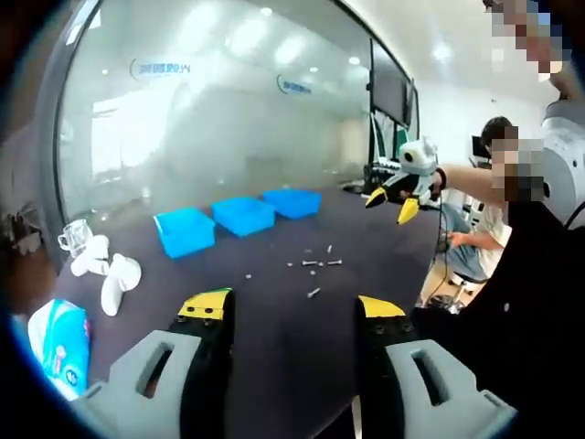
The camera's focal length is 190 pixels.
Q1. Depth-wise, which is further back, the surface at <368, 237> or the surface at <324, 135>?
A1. The surface at <324, 135>

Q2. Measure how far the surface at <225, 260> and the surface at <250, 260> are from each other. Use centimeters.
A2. 5.0 cm

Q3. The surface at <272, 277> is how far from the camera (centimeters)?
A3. 29.7 cm

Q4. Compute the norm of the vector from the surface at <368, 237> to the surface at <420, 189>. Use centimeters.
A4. 17.4 cm

